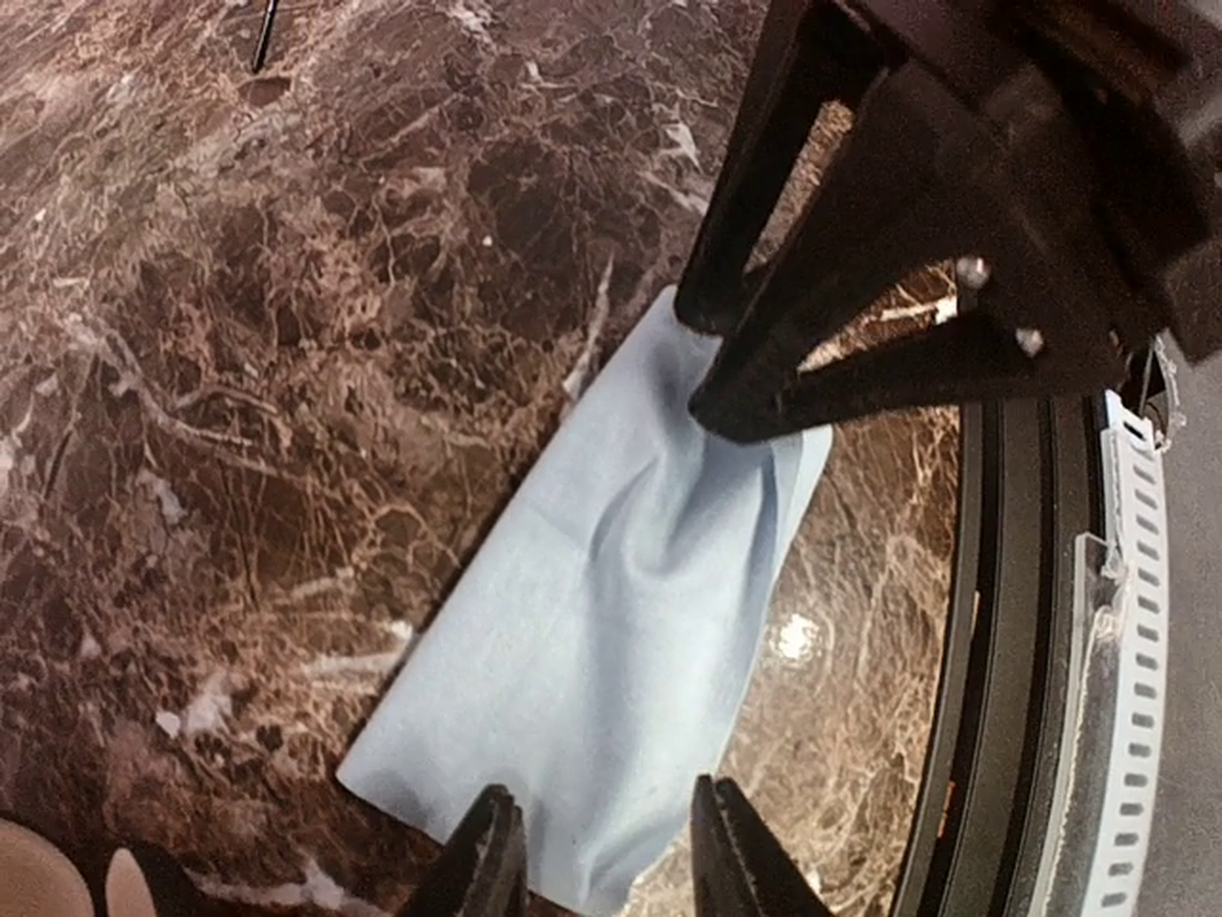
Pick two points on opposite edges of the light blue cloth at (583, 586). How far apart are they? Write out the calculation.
Actual span ≈ 6.5 cm
Edge pixels: (493, 529), (743, 688)
Span in pixels = √((743 - 493)² + (688 - 529)²) = 296 px
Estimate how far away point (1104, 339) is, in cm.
8.0
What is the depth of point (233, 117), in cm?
15.9
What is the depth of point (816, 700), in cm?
14.4
